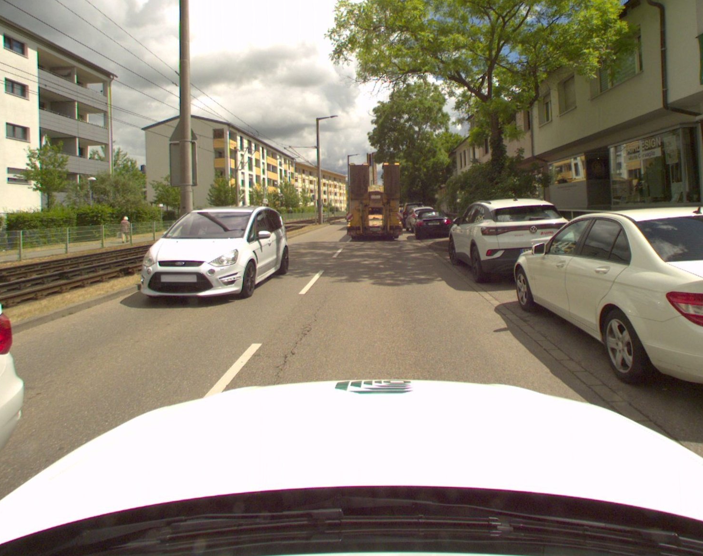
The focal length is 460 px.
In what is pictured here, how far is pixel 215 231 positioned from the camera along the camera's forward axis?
375 inches

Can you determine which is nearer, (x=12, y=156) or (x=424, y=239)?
(x=424, y=239)

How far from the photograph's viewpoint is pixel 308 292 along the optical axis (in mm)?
8634

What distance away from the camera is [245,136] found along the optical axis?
232 ft

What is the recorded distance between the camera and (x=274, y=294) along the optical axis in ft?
28.2

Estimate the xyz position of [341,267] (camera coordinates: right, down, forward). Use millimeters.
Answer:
(-252, -299, 12009)

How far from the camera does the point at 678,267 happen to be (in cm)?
340

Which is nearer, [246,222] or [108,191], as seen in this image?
[246,222]

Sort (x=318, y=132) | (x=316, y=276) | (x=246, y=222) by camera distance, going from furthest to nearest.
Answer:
(x=318, y=132)
(x=316, y=276)
(x=246, y=222)

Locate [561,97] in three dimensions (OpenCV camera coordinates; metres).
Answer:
(8.51, -7.16, 17.64)

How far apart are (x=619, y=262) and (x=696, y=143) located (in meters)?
10.8

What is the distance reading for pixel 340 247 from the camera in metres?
17.9

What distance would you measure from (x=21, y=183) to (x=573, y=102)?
32.3m

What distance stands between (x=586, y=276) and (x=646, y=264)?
0.82 metres

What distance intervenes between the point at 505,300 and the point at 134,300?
6.17 metres

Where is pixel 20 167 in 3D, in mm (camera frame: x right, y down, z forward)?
(-20905, -6970, 29297)

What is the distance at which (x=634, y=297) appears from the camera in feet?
12.2

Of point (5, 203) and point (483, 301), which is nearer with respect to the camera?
point (483, 301)

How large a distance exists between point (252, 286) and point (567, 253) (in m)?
5.30

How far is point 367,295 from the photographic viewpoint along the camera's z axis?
8.24m

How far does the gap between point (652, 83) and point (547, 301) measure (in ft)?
32.0

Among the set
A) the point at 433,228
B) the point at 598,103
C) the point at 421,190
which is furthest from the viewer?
the point at 421,190

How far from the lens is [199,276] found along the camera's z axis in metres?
7.62
